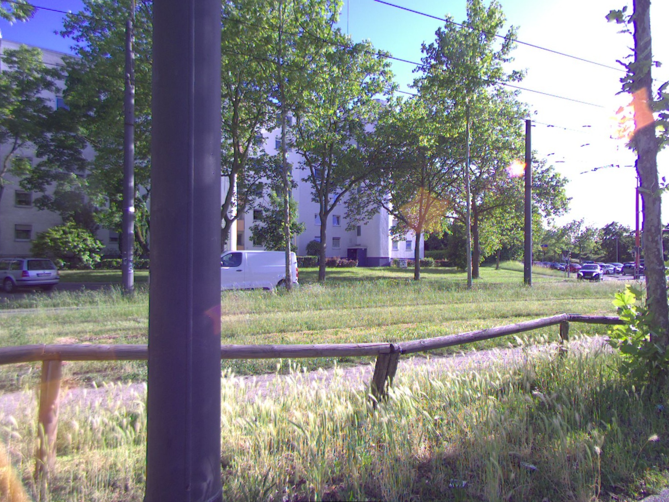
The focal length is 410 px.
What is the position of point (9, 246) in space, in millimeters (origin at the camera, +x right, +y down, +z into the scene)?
(-27046, -346, 35242)

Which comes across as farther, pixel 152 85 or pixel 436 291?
pixel 436 291

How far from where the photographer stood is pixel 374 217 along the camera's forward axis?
51524mm

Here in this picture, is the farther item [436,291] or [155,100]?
[436,291]

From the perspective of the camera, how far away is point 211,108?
2.02 meters

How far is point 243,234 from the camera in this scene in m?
46.3

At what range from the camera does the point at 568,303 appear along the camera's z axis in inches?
487

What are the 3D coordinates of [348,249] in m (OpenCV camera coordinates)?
(1.85, -0.13, 54.15)

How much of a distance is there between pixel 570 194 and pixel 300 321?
32.1 m

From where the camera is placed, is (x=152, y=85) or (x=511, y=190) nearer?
(x=152, y=85)

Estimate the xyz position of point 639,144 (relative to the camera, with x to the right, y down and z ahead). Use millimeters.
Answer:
(3215, -1080, 4239)

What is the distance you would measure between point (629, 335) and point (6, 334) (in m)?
8.68

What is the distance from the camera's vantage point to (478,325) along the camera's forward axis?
7740mm

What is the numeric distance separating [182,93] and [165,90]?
7cm

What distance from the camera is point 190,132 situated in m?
1.88

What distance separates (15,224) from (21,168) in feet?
26.4

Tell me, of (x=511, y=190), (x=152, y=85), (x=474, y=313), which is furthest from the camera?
(x=511, y=190)

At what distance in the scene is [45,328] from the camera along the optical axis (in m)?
7.66

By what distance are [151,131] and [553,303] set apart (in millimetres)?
12456

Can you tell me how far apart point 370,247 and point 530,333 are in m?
44.3

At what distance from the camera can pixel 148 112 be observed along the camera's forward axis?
1.87 m

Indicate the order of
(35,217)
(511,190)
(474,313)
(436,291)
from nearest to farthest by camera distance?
(474,313) < (436,291) < (511,190) < (35,217)

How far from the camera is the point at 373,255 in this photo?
169 feet
